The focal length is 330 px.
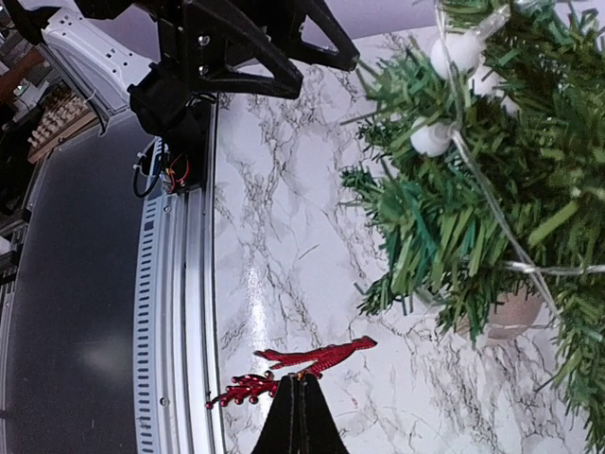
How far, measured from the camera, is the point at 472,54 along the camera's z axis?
0.247 ft

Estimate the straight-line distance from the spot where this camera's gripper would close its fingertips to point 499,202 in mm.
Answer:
92

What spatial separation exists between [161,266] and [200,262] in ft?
0.216

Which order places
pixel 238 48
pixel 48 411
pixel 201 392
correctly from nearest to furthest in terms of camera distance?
pixel 238 48 → pixel 201 392 → pixel 48 411

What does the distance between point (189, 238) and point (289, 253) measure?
147 millimetres

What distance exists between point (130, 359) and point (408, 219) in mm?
413

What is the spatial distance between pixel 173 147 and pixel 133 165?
0.329 feet

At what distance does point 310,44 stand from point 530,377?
0.369m

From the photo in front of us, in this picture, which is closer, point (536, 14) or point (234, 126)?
point (536, 14)

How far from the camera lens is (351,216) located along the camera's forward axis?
387 mm

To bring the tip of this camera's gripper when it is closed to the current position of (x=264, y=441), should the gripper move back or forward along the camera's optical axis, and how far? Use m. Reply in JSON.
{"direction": "back", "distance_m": 0.033}

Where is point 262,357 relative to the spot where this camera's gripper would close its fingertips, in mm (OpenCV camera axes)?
(-36, 90, 234)

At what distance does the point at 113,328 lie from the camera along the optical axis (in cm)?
39.9

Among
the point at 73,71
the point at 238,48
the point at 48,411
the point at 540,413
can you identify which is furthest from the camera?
the point at 73,71

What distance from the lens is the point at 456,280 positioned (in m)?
0.100

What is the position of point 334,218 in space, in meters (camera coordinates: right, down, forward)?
(0.048, -0.007, 0.391)

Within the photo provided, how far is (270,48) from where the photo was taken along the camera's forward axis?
15.0 centimetres

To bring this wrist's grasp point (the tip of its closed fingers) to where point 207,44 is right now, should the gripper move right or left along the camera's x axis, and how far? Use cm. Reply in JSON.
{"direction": "left", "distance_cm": 5.1}

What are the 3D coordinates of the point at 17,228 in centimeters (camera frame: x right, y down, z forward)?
(-65.8, 0.9, 58.0)

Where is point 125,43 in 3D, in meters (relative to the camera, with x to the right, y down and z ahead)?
(-0.350, -0.374, 0.540)

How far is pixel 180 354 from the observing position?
1.177 feet

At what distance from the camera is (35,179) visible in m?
0.657

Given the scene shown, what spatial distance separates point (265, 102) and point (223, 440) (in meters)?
0.498

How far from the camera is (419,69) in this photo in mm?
87

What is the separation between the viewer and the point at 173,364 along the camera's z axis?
0.354 metres

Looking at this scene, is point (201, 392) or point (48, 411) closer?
point (201, 392)
